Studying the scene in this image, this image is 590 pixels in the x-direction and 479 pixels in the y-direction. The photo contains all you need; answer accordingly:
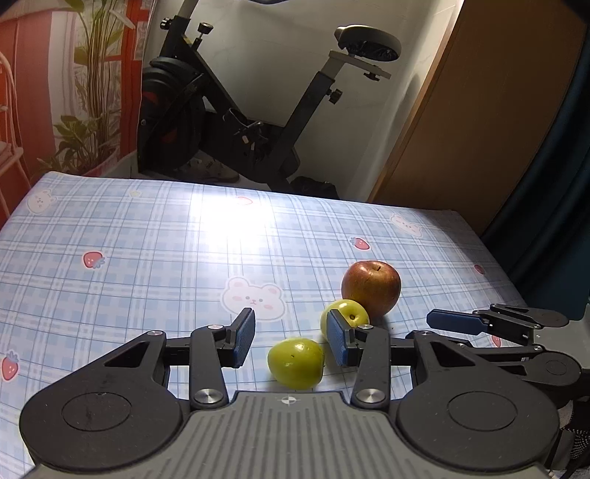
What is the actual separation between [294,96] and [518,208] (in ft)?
3.267

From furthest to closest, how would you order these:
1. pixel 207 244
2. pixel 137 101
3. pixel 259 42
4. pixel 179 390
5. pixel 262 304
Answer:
pixel 259 42
pixel 137 101
pixel 207 244
pixel 262 304
pixel 179 390

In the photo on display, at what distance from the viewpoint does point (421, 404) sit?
0.053 meters

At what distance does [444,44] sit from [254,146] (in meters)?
0.682

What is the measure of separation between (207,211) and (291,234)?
120 mm

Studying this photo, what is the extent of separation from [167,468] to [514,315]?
0.896 feet

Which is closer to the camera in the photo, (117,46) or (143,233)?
(143,233)

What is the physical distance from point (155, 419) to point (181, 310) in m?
0.219

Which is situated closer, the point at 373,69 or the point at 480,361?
the point at 480,361

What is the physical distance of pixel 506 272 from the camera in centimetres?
55.2

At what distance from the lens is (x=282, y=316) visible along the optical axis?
27.8 centimetres

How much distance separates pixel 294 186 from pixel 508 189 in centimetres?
90.1

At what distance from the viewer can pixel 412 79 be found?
0.635m

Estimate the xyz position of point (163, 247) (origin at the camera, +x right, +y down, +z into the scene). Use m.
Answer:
(-0.148, -0.001, 0.298)

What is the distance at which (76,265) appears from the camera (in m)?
0.241

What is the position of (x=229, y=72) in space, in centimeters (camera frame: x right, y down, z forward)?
(-27.6, -80.1, 103.9)

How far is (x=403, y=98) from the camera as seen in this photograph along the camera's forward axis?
68.7 cm

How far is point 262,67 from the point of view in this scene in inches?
40.20

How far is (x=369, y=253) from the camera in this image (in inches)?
15.26

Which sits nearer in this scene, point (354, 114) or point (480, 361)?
point (480, 361)

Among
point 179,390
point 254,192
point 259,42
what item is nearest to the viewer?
point 179,390

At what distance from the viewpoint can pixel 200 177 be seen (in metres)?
1.170

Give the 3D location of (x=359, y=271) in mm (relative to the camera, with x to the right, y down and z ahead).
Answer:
(71, 23, 277)
